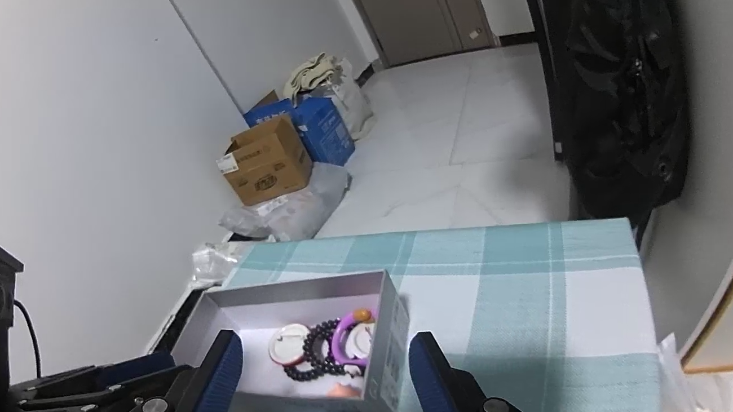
> Any idea how wide the box at (266, 162) is (mm)?
291 mm.
> Please estimate how far the teal-and-white checked cloth at (542, 309) lies from the plastic bag at (294, 215). Answer in mm.
942 mm.
> How far back from the lens is the plastic bag at (294, 215) (mm)?
1110 mm.
> whats closer to the camera the teal-and-white checked cloth or the box at (266, 162)
The teal-and-white checked cloth.
